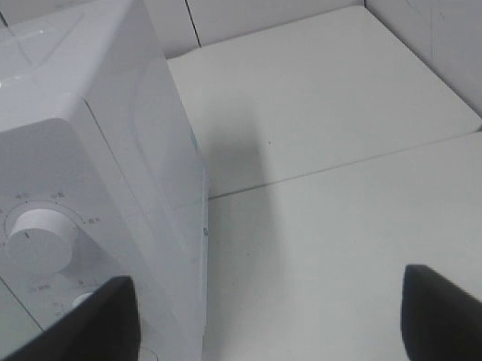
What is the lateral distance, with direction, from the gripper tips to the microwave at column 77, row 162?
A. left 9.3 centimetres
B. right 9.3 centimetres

A

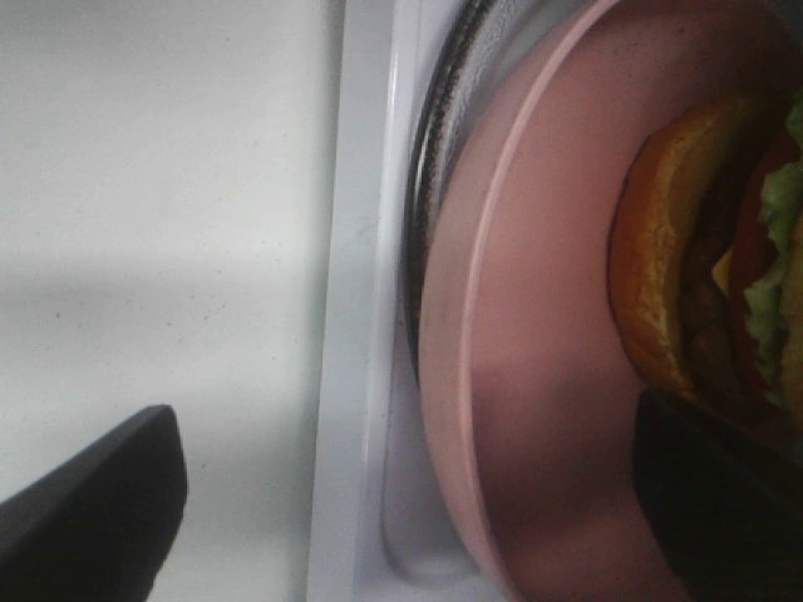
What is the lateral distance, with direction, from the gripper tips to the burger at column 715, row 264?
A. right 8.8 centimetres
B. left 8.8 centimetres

A

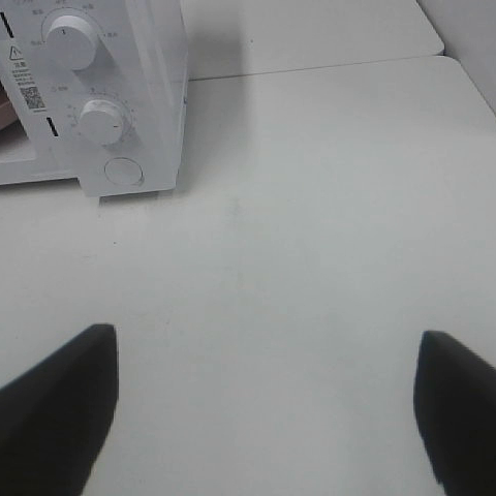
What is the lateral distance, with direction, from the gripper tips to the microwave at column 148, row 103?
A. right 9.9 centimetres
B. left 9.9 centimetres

B

